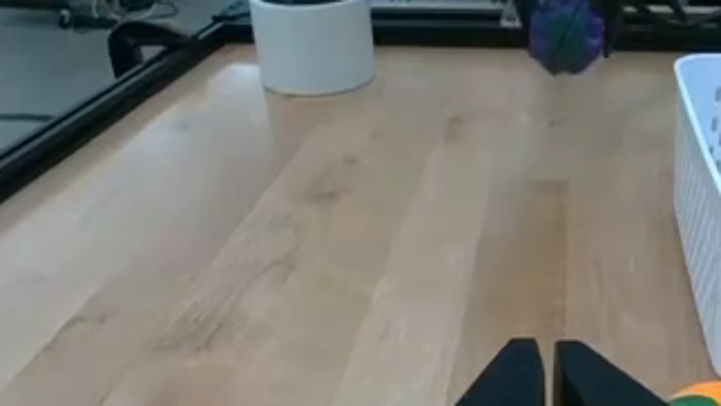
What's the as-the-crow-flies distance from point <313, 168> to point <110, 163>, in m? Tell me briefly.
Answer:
The actual distance between point <313, 168> and point <110, 163> is close to 0.141 m.
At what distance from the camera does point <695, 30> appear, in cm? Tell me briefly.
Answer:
From the viewpoint of this photo, point <695, 30> is 67.0 cm away.
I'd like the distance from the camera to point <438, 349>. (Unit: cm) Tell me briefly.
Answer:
The z-distance from the camera to point <438, 349> is 32.1 cm.
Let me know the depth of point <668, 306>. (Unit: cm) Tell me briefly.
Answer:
Point <668, 306> has a depth from the camera of 32.8 cm.
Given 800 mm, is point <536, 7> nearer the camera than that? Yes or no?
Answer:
yes
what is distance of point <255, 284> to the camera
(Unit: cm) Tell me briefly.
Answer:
Seen from the camera, point <255, 284> lies at a depth of 38.3 cm.
